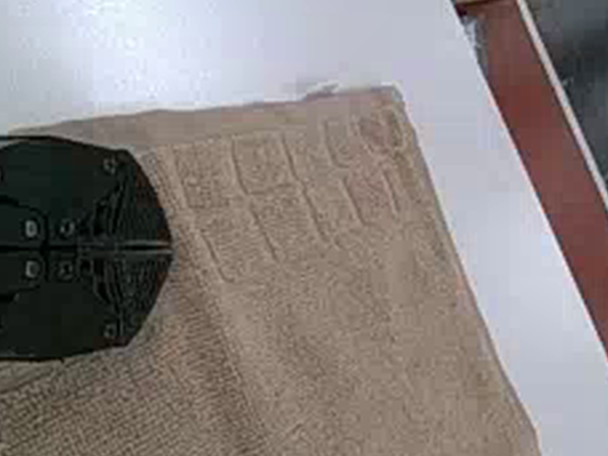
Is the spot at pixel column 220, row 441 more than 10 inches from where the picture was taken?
no
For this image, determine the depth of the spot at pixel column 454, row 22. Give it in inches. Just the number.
16.2
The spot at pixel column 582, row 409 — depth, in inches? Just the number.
15.1
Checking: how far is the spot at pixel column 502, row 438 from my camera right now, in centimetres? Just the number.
30.1
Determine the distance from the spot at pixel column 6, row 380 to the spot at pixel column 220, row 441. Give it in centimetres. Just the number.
7.1
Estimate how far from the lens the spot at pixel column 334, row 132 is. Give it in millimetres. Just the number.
290
